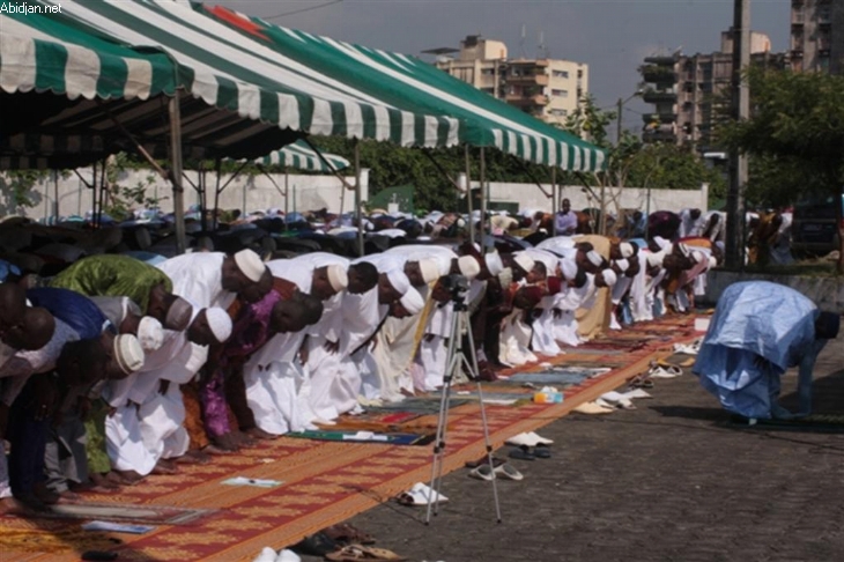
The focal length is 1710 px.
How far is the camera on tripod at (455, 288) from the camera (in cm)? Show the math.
Edges: (456, 274), (456, 302)
True size ≈ 15.8 cm
Size in the image = 302 − 274 = 28 px
Distance = focal length × true size / size in the image = 1710 × 15.8 / 28 = 964.9 cm
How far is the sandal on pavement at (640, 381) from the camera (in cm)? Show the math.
Edges: (627, 383), (653, 384)
True size ≈ 24.9 cm
Size in the image = √((653 − 627)² + (384 − 383)²) = 26 px
Distance = focal length × true size / size in the image = 1710 × 24.9 / 26 = 1637.7 cm
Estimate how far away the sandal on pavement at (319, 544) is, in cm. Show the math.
Edges: (291, 548), (341, 545)
True size ≈ 24.5 cm
Size in the image = √((341 − 291)² + (548 − 545)²) = 50 px
Distance = focal length × true size / size in the image = 1710 × 24.5 / 50 = 837.9 cm
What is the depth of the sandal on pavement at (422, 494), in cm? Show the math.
Edges: (397, 499), (448, 499)
True size ≈ 29.7 cm
Size in the image = 448 − 397 = 51 px
Distance = focal length × true size / size in the image = 1710 × 29.7 / 51 = 995.8 cm
